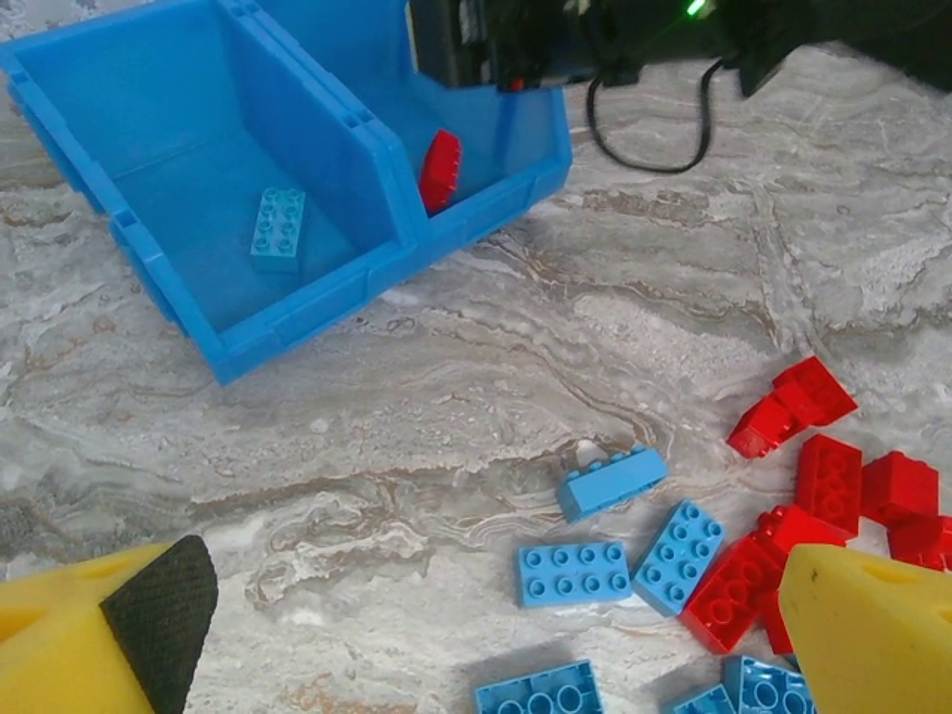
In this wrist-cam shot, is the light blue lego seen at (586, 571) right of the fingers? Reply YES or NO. YES
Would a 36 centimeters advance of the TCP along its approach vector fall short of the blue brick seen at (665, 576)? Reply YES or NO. NO
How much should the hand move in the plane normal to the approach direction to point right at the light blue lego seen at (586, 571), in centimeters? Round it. 6 centimeters to the right / 19 centimeters down
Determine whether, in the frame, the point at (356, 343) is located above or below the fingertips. above
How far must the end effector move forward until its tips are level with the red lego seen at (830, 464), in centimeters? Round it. 26 centimeters
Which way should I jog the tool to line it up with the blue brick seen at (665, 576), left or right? right
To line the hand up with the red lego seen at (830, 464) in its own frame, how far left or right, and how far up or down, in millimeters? 231 millimeters to the right / 163 millimeters down
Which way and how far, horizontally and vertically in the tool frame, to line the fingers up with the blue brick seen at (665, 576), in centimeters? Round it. 10 centimeters to the right / 19 centimeters down
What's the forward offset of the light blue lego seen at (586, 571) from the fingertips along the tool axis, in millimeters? 183 millimeters
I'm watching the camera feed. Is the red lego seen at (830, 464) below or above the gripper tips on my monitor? above
